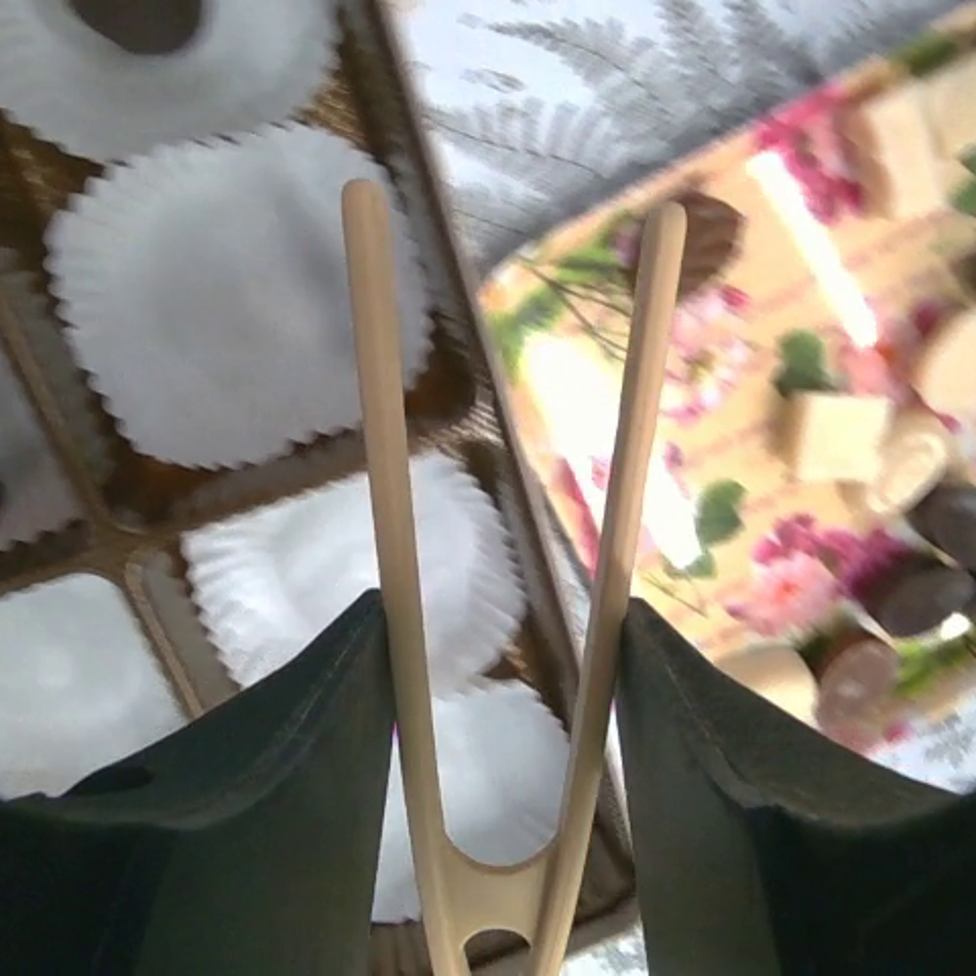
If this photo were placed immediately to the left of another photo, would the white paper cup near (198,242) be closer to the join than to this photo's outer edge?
No.
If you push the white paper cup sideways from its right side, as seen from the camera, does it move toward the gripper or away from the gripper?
Away from the gripper.
